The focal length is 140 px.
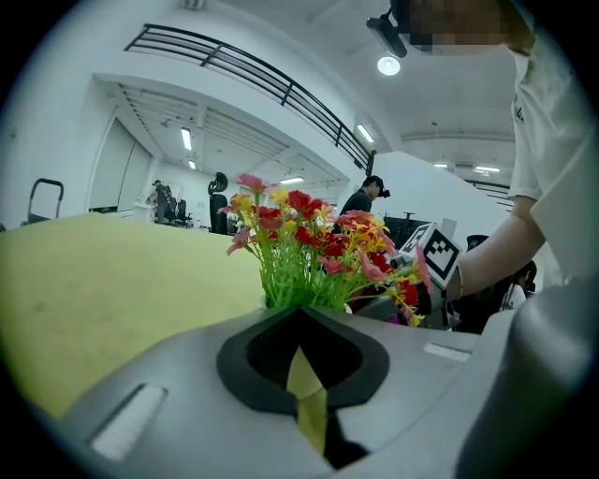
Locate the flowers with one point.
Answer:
(309,251)

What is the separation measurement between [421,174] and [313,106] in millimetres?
3032

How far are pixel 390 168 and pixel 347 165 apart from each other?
1.487m

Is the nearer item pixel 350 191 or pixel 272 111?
pixel 272 111

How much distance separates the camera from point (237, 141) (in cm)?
291.8

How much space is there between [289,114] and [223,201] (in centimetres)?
210.1

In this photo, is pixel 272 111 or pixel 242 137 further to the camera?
pixel 242 137

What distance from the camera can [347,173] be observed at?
3162 millimetres

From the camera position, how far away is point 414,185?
111.76 inches

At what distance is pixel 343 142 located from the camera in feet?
10.310

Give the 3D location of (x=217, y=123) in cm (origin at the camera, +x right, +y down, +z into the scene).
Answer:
(-168.4, -234.3, 222.8)

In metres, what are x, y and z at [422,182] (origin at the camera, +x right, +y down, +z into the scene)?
(3.009, -1.315, 2.678)

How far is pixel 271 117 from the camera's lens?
184.6 centimetres

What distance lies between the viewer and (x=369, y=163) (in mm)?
3952

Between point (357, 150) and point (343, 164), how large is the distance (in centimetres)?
115.8

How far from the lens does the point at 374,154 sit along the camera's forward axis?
12.587ft

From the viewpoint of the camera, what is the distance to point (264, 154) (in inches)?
136.43
